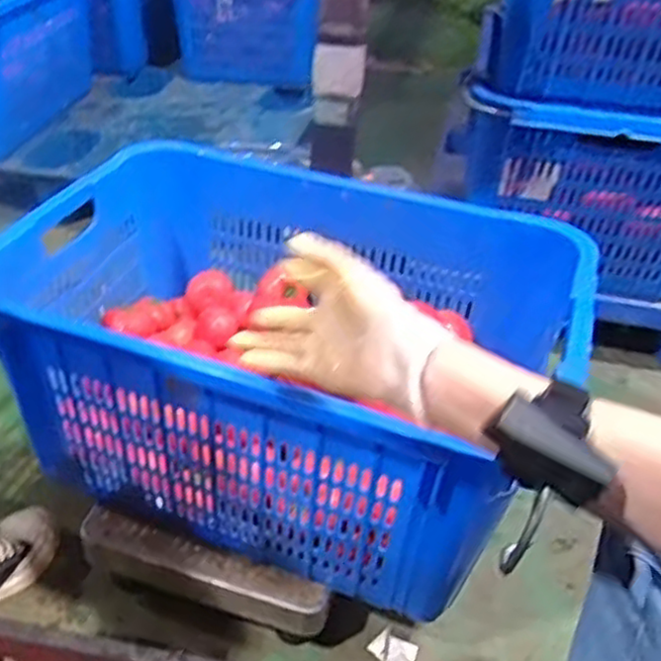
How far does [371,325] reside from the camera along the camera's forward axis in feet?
1.619

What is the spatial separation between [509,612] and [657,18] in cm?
78.1

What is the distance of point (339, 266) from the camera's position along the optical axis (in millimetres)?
527

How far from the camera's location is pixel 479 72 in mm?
1203

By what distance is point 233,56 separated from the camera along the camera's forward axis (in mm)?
2009

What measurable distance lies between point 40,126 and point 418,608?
1.506 m

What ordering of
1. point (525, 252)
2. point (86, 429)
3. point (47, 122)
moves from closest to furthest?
1. point (86, 429)
2. point (525, 252)
3. point (47, 122)

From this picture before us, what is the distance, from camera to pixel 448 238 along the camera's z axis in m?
0.933

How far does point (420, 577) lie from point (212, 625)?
0.993 feet

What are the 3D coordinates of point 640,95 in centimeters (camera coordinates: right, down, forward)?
(41.5, -31.3, 105.2)

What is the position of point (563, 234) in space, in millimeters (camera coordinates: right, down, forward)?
(261, -106, 858)

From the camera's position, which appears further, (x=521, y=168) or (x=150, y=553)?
(x=521, y=168)

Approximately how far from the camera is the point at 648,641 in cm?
53.7

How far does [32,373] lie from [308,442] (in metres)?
0.331

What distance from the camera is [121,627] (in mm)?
866

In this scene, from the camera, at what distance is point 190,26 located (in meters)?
1.991

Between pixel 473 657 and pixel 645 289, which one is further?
pixel 645 289

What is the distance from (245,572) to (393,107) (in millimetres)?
1652

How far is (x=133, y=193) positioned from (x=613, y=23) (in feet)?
2.220

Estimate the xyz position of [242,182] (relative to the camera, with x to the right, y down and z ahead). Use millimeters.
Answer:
(-127, -205, 1017)

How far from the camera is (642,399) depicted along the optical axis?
1265mm

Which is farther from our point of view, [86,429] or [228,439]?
[86,429]

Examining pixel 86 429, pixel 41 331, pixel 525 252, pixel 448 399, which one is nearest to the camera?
pixel 448 399
